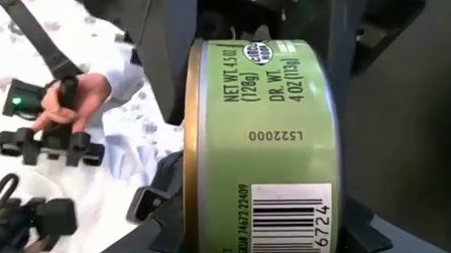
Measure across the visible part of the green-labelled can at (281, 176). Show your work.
Physical span ≈ 3.2 cm
Endpoints: (185, 176), (340, 176)
Span in pixels = 340 - 185 = 155 px
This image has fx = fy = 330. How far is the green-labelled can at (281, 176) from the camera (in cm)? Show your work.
Depth = focal length × physical span / span in pixels = 330 × 3.2 / 155 = 6.8 cm
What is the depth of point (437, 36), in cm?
22.9
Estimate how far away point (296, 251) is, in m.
0.068
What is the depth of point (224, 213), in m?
0.067
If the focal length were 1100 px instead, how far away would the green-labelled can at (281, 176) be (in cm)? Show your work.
Depth = focal length × physical span / span in pixels = 1100 × 3.2 / 155 = 22.7 cm
